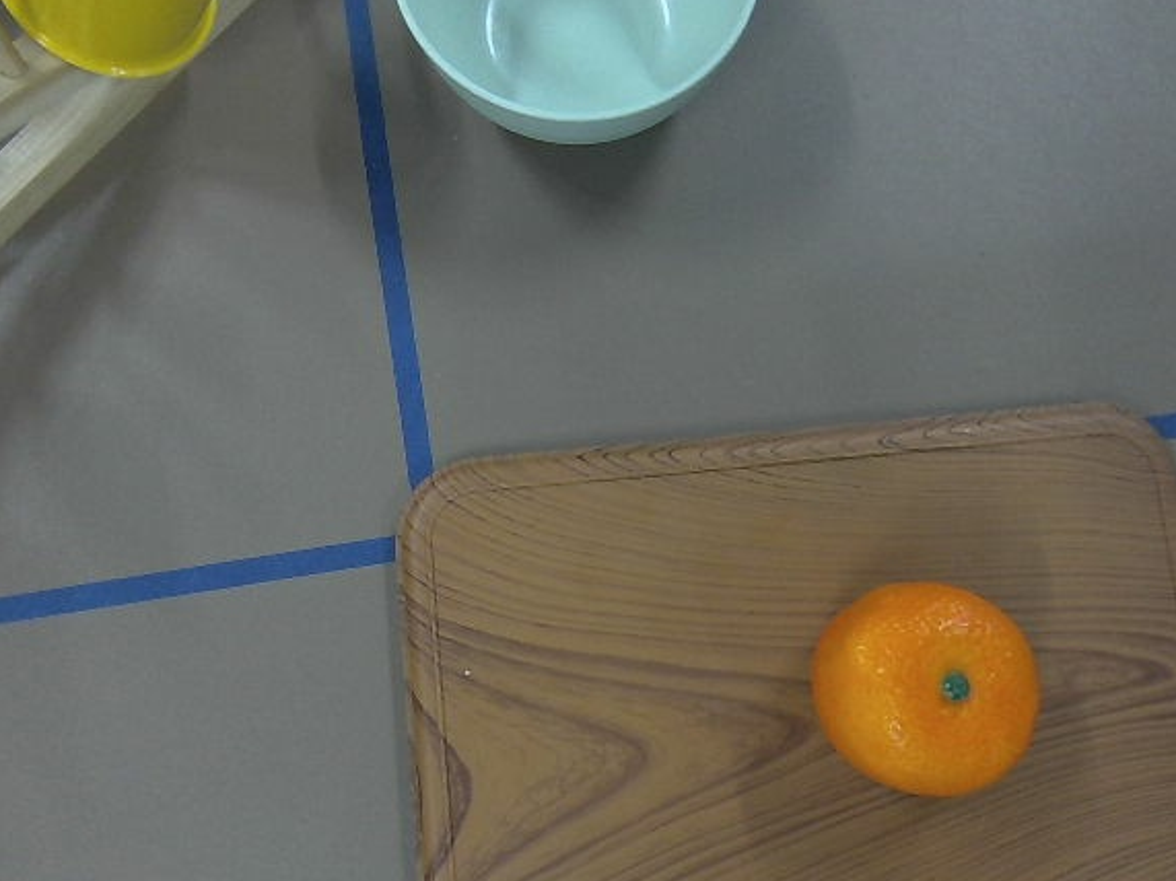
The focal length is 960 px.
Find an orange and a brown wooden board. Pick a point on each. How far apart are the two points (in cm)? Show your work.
Orange: at (927, 688), depth ~ 30.2 cm
Brown wooden board: at (651, 793), depth ~ 33.9 cm
Offset in the image plane ~ 9.6 cm
Depth offset = 33.9 - 30.2 = 3.7 cm
Distance = sqrt(offset in the image plane**2 + depth offset**2) = sqrt(9.6**2 + 3.7**2) = 10.3 cm
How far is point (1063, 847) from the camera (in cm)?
34.0
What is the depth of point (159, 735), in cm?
35.4
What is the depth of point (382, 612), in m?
0.363
